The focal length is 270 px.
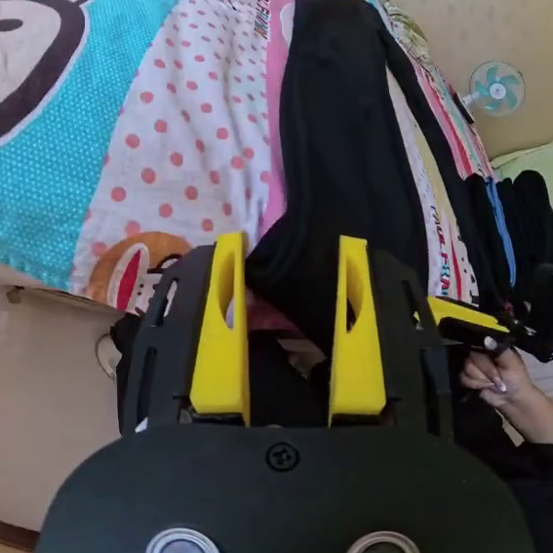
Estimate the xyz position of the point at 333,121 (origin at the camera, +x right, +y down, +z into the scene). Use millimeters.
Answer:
(62, -173, 273)

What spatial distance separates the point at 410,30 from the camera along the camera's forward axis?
89.8 centimetres

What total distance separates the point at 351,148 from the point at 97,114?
0.254 metres

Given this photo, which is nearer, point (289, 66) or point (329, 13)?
point (289, 66)

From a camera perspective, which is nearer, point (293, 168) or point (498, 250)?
point (293, 168)

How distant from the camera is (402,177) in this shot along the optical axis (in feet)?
1.097

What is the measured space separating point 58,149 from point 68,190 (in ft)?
0.079

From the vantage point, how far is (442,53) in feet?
3.847

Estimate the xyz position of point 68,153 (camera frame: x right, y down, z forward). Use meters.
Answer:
(-0.113, -0.061, 0.114)

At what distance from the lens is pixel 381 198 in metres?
0.295

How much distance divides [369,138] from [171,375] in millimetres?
354

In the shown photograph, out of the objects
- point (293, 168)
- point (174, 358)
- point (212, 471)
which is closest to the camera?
point (212, 471)

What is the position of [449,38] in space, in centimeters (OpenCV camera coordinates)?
(105.0, -143.2, 106.1)

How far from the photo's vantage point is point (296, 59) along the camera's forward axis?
0.274m

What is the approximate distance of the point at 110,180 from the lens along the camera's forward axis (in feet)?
0.428

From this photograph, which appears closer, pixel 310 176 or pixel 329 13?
pixel 310 176

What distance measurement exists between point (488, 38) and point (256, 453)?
218.9cm

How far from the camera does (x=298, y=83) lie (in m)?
0.254

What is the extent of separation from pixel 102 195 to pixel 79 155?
26 millimetres

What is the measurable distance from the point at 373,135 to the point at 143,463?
390 mm

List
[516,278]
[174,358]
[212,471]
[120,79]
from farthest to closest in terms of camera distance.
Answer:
[516,278]
[120,79]
[174,358]
[212,471]

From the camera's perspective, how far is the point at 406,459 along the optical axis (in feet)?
0.157

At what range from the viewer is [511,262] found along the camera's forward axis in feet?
1.868
